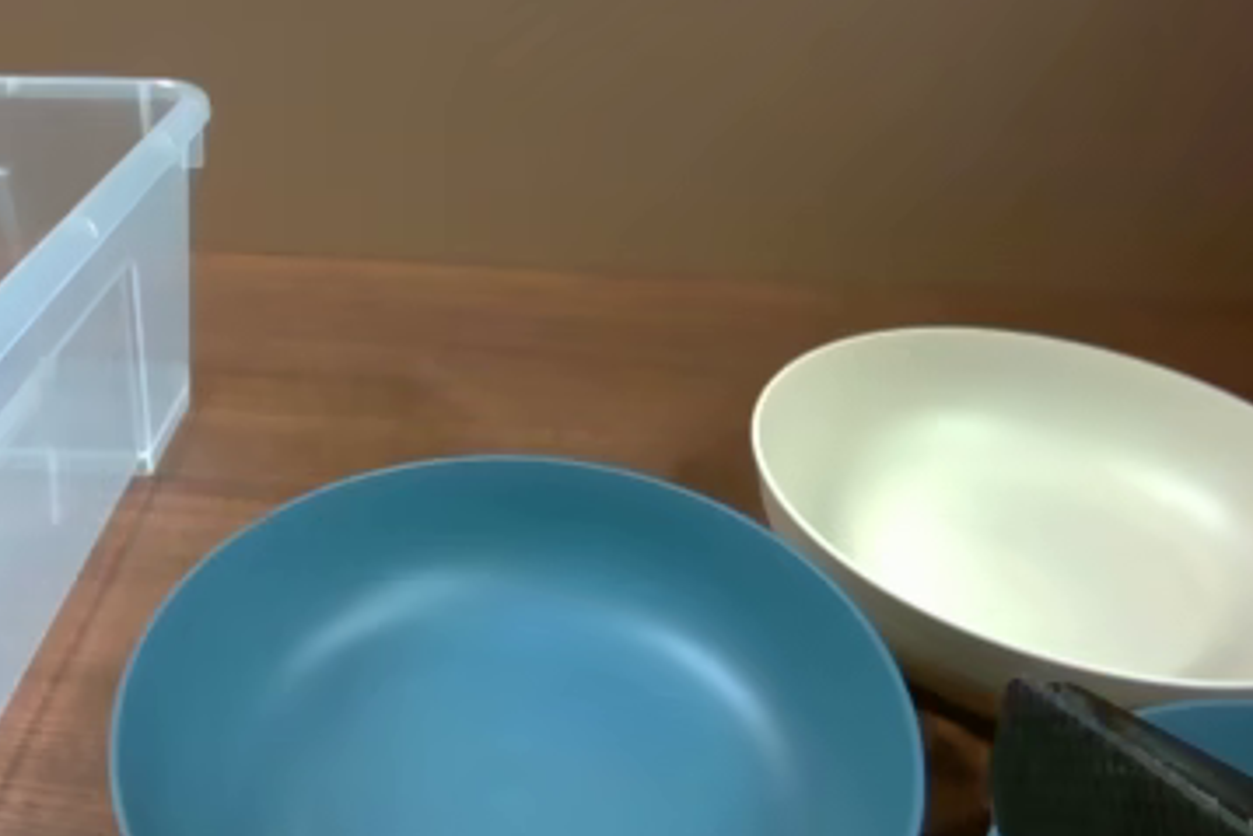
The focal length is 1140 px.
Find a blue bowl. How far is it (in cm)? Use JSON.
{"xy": [516, 704], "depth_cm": 33.2}
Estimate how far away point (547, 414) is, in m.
0.478
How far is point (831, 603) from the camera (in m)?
0.314
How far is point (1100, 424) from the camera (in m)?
0.426
